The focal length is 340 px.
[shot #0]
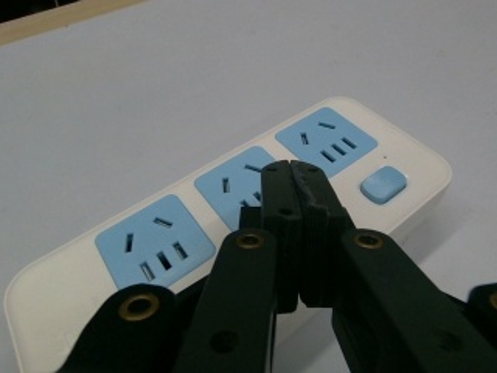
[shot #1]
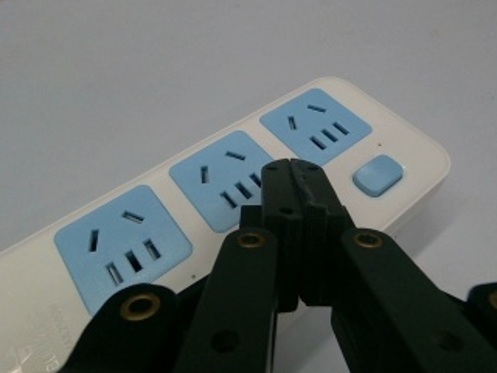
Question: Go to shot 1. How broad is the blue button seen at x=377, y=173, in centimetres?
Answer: 1.2

